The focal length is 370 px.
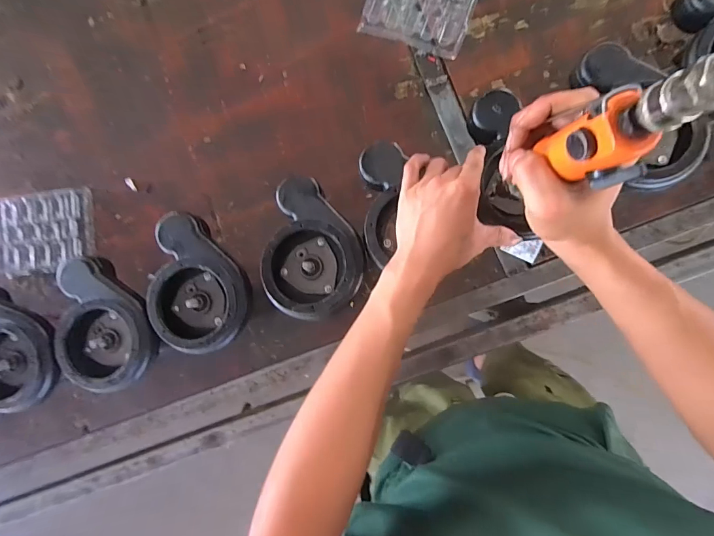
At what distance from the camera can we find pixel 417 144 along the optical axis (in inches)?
23.88

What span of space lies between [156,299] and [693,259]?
74.8 centimetres

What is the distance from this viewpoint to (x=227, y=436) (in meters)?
0.612

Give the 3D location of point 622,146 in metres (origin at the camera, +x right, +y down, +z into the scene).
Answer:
(0.145, -0.066, 0.201)

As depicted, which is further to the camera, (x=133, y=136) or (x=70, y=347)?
(x=133, y=136)

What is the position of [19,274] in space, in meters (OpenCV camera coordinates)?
(-0.599, 0.011, 0.654)

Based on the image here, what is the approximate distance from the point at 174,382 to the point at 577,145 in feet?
2.176

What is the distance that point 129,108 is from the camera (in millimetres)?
652

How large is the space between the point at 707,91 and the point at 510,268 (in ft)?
1.447

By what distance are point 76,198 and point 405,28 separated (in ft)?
2.088

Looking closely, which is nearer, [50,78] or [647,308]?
[647,308]

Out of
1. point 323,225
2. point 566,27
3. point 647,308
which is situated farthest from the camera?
point 566,27

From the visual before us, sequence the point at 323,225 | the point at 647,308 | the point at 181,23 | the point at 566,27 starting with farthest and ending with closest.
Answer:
1. the point at 181,23
2. the point at 566,27
3. the point at 323,225
4. the point at 647,308

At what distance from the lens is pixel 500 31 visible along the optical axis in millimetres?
606

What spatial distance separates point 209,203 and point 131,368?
0.299 metres

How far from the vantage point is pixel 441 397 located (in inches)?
22.08

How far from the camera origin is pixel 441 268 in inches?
13.20

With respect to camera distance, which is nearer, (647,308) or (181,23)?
(647,308)

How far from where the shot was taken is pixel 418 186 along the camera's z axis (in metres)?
0.381

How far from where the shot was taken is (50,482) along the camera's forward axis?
62.9 centimetres

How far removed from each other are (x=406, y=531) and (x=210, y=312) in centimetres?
31.3

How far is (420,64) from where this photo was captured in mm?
609

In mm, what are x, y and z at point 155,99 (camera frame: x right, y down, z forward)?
(-357, -300, 654)
